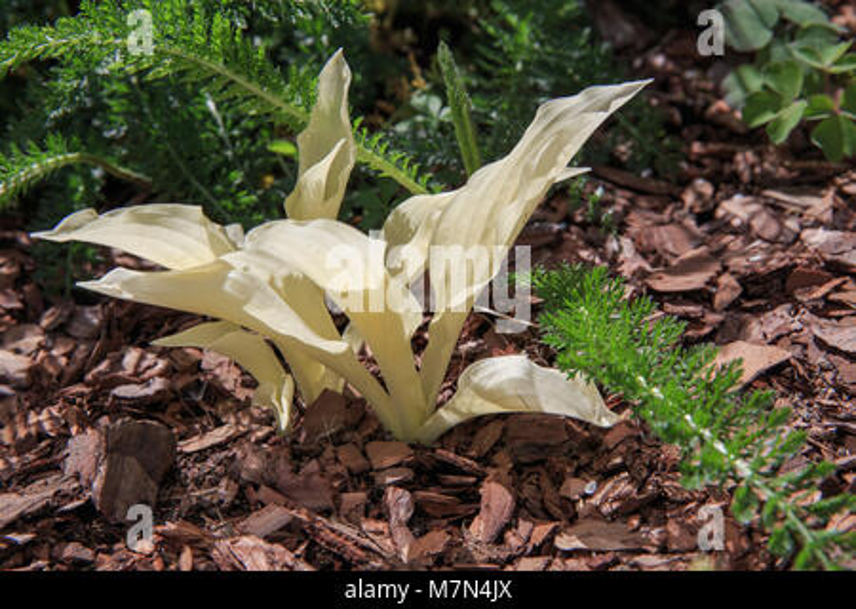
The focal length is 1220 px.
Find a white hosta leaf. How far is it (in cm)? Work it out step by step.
Pixel: (503, 212)
Endpoints: (423, 379), (598, 86)
Span in the image = √((598 - 423)² + (379 - 86)²) = 341 px
True span ≈ 14.0 cm
Depth = focal length · true span / span in the image = 1220 · 14.0 / 341 = 50.1 cm
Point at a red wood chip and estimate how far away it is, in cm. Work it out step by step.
Pixel: (493, 512)
Endpoints: (484, 543), (501, 486)
Span in the image = √((501 - 484)² + (543 - 486)²) = 59 px
True span ≈ 2.5 cm
Depth = focal length · true span / span in the image = 1220 · 2.5 / 59 = 51.7 cm
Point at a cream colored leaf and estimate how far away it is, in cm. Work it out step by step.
Pixel: (516, 396)
Endpoints: (425, 423), (598, 392)
Span in the image = √((598 - 425)² + (423 - 392)²) = 176 px
True span ≈ 7.1 cm
Depth = focal length · true span / span in the image = 1220 · 7.1 / 176 = 49.2 cm
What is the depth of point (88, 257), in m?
0.663
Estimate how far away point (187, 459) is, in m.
0.549
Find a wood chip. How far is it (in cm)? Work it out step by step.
Pixel: (598, 537)
Endpoints: (556, 537), (643, 539)
Span in the image = √((643 - 556)² + (539 - 537)²) = 87 px
True span ≈ 3.6 cm
Depth = focal length · true span / span in the image = 1220 · 3.6 / 87 = 50.5 cm
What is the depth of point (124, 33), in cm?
55.4
